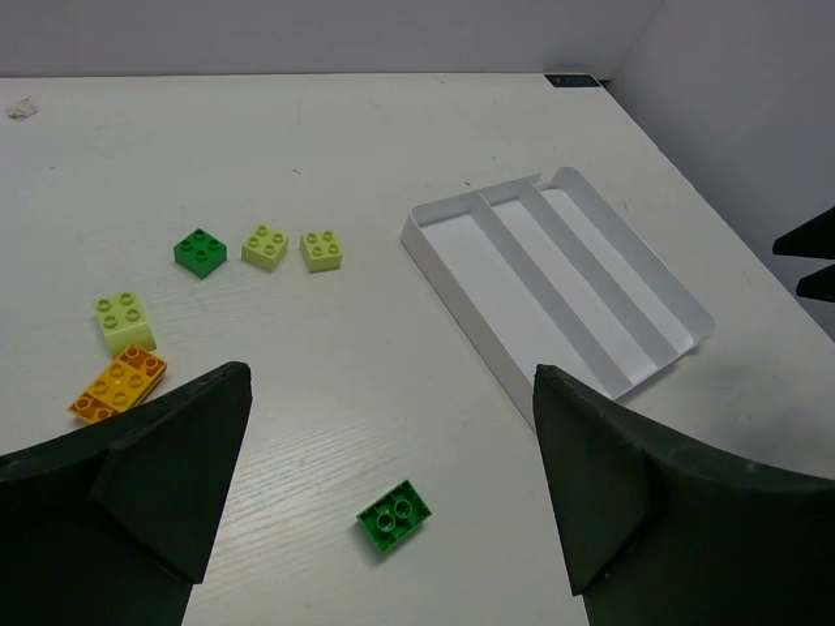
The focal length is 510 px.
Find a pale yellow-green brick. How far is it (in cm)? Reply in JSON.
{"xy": [124, 322], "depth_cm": 39.0}
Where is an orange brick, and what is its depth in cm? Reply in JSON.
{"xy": [119, 384], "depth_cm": 36.5}
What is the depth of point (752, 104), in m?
0.737
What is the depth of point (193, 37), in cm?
56.2
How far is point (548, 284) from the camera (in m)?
0.532
